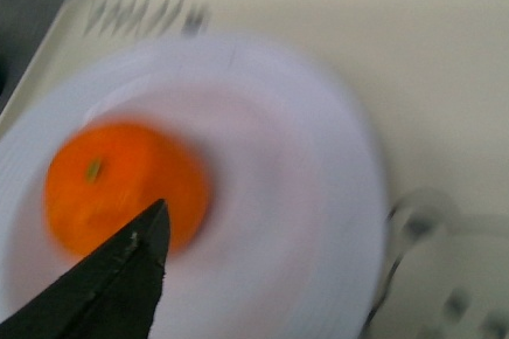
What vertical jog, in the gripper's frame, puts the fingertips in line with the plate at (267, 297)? Move the gripper 12.3 cm down.
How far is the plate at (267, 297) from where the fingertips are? 14.5 cm, roughly.
